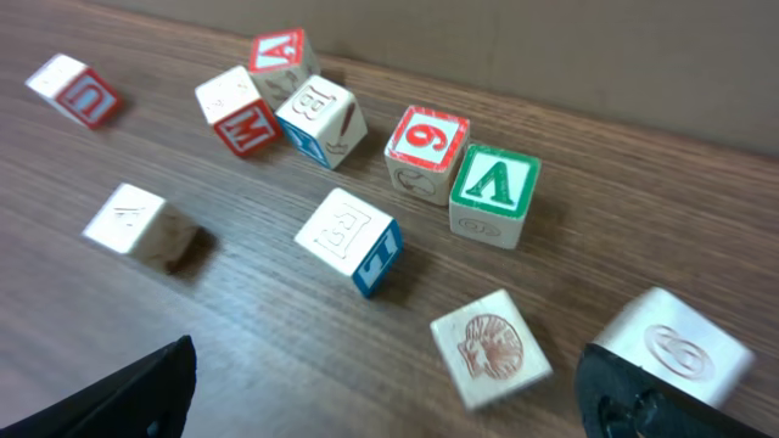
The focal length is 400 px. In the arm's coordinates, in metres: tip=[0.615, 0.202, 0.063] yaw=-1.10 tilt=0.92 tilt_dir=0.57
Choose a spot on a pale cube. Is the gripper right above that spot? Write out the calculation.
Pale cube: pixel (139, 225)
Spot straight below the gripper: (409, 389)
Error right in the image ≈ -0.121 m
Error up in the image ≈ 0.068 m
Image right, in the arm's axes = (cos(yaw), sin(yaw)) = (cos(-1.10), sin(-1.10)) = (0.454, -0.891)
Image up, in the arm's axes = (-sin(yaw), cos(yaw)) = (0.891, 0.454)
Move = error right × image right + error up × image up = -0.121 × (0.454, -0.891) + 0.068 × (0.891, 0.454) = (0.006, 0.139) m
Target = tip + move = (0.615, 0.202) + (0.006, 0.139) = (0.621, 0.341) m
Length of the move = √(0.006² + 0.139²) = 0.139 m
Lined up (within 0.02 m)? 0.139 ≥ 0.02, so no
